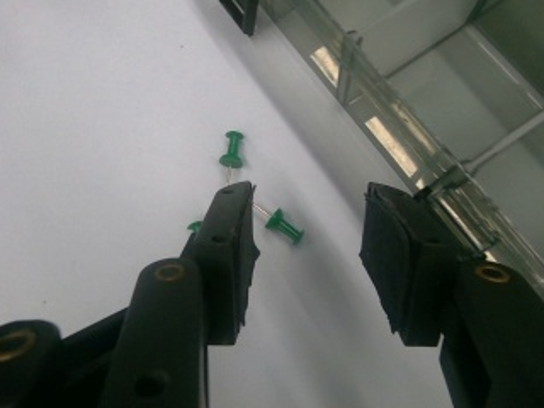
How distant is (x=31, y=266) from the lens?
14.4cm

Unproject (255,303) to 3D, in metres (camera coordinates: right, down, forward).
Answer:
(-0.006, 0.036, 0.133)

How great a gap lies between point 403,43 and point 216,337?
113mm

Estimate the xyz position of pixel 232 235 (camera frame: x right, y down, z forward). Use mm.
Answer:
(-8, 7, 79)

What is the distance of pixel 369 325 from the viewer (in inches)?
5.02

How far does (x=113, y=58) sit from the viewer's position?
15.9 centimetres

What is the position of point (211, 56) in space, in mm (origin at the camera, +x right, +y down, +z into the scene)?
(-25, -61, 155)

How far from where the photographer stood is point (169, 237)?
0.141 meters

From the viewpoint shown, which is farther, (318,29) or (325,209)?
(325,209)

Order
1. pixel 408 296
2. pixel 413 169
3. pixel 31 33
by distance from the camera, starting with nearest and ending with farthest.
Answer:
pixel 408 296
pixel 413 169
pixel 31 33

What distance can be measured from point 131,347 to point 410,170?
0.371 ft

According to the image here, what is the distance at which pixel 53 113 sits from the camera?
0.513 feet

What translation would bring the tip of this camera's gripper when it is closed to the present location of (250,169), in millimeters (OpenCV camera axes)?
(-19, -20, 31)

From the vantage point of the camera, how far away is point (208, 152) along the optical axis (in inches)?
5.76

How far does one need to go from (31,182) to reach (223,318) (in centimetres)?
11.9

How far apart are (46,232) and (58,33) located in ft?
0.291

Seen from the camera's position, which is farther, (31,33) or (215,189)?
(31,33)

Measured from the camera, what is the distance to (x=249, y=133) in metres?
0.146

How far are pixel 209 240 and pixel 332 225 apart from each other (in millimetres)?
68

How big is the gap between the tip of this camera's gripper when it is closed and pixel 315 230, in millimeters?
25

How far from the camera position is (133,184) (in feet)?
0.481

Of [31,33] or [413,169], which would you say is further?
[31,33]

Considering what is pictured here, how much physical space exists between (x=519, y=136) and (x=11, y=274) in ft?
0.653

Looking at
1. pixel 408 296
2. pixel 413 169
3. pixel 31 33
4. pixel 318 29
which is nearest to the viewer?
pixel 408 296

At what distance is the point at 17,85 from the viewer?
0.161 meters

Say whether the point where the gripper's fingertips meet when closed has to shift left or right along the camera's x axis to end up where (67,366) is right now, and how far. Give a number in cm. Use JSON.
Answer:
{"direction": "left", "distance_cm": 4.5}

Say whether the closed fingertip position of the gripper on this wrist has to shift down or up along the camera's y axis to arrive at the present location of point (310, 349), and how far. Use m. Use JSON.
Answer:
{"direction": "down", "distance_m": 0.044}
